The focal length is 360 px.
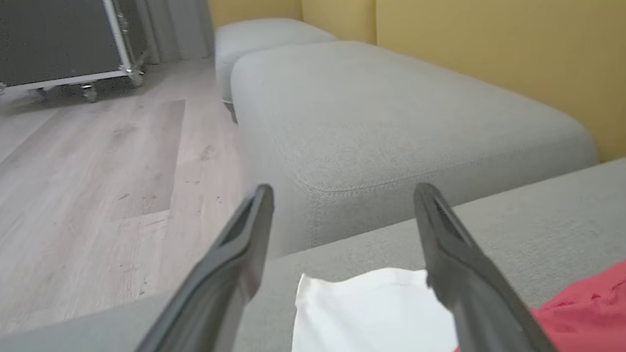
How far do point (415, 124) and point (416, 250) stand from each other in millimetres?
315

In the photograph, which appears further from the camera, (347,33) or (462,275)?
(347,33)

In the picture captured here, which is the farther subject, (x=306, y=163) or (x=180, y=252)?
(x=180, y=252)

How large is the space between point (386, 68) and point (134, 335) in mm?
811

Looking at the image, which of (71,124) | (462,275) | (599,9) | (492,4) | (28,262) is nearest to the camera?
(462,275)

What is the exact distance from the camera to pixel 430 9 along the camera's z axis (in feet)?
3.488

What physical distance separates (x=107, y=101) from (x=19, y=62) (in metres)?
0.466

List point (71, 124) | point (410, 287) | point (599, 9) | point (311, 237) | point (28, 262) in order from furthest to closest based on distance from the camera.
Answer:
point (71, 124), point (28, 262), point (599, 9), point (311, 237), point (410, 287)

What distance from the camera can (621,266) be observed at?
0.243m

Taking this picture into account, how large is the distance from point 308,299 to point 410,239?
0.386 ft

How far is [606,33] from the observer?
0.567 meters

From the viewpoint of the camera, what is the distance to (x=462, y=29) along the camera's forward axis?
36.74 inches

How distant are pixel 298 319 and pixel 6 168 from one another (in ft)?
5.617

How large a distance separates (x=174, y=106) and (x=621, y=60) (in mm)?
1925

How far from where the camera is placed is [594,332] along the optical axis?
0.652 feet

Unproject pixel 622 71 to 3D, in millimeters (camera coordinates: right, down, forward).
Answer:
(525, -178, 554)

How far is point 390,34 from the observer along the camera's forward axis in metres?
1.342

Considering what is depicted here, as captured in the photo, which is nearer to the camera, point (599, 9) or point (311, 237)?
point (311, 237)

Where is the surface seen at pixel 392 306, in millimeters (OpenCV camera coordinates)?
(55, 89, 244)

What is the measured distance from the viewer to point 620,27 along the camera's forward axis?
54.4 centimetres

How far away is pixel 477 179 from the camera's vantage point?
512 mm

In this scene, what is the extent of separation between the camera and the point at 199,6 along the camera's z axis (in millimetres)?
3063

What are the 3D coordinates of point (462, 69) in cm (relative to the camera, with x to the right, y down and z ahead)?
(41.5, -29.8, 96.5)
